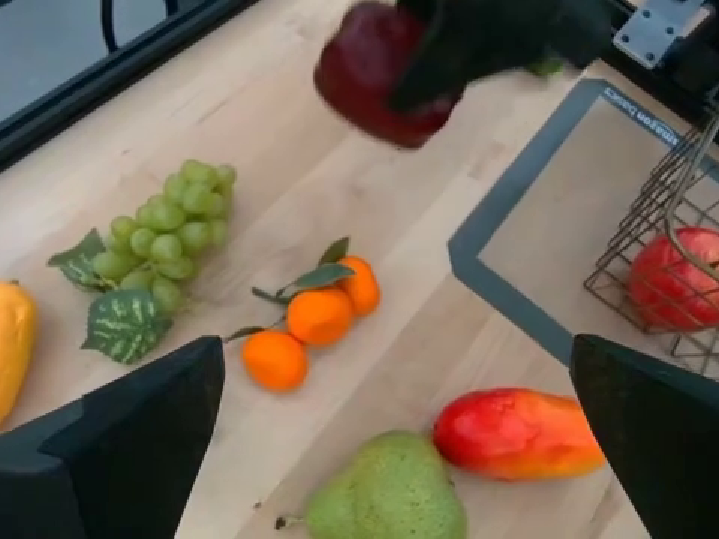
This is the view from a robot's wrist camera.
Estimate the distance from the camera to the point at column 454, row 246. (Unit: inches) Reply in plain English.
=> The range from the camera to the point at column 454, row 246 is 15.8 in.
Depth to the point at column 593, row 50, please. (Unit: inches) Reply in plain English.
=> Measured from the camera, the point at column 593, row 50 is 7.1 in away.
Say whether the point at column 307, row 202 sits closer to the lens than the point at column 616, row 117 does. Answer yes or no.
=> Yes
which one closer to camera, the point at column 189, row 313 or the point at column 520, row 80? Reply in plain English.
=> Comparing the point at column 189, row 313 and the point at column 520, row 80, the smaller distance from the camera belongs to the point at column 189, row 313.
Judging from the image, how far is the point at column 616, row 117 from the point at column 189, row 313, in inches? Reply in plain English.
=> The vector from the point at column 616, row 117 to the point at column 189, row 313 has a length of 17.6 in.
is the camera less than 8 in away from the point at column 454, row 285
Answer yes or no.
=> No
